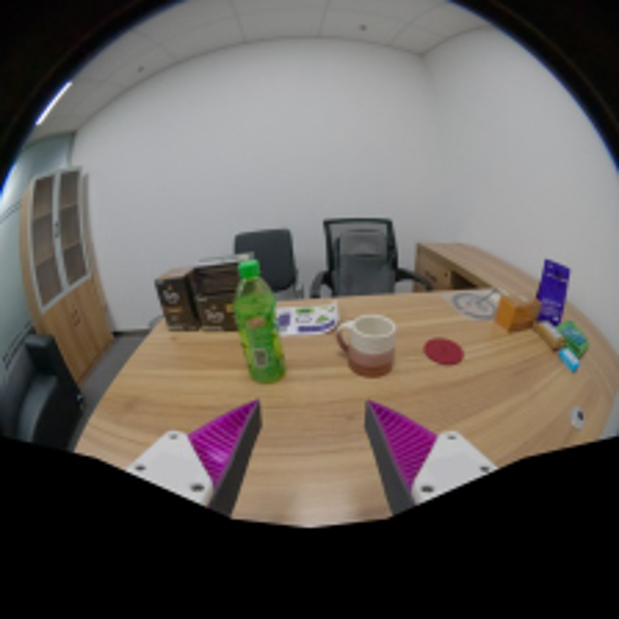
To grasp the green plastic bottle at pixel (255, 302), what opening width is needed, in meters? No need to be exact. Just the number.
0.05
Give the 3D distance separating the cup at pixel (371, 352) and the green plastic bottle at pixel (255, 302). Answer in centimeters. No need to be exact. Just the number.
19
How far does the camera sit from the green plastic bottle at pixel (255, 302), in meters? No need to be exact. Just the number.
0.34
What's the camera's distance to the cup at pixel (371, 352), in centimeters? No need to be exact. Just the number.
37
